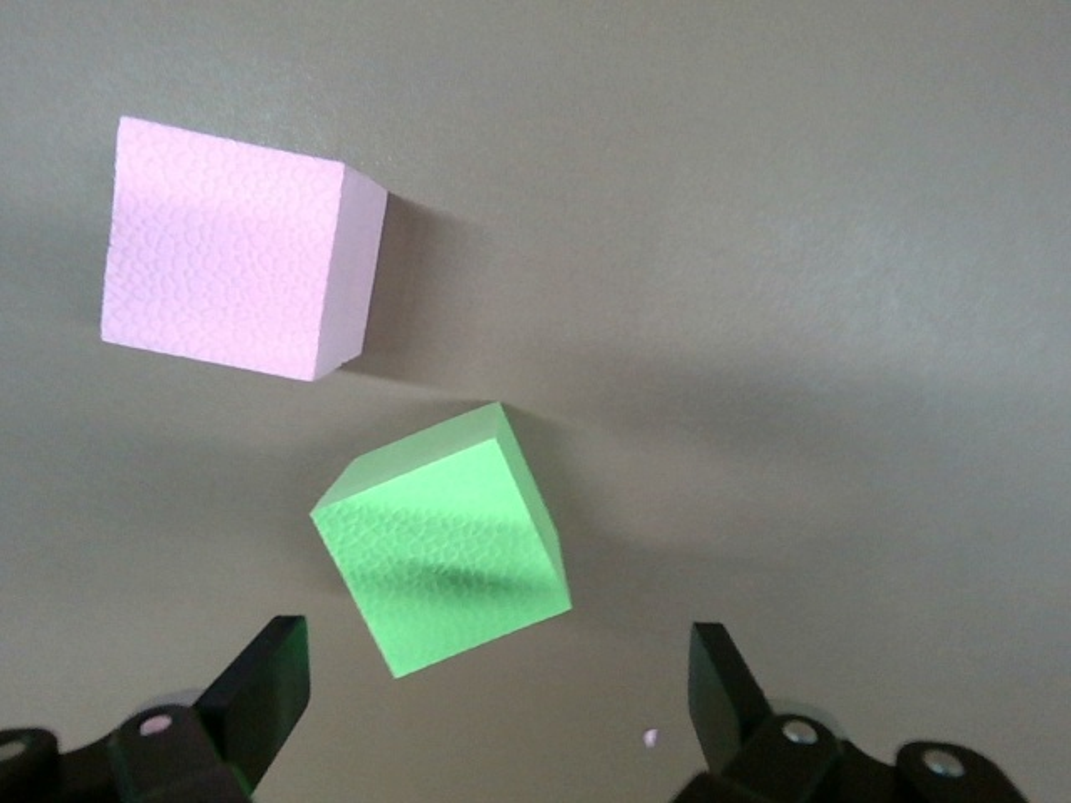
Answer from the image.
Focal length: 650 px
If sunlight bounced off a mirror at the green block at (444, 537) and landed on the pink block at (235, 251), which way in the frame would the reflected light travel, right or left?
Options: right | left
left
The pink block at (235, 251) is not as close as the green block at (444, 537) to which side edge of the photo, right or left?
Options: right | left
right
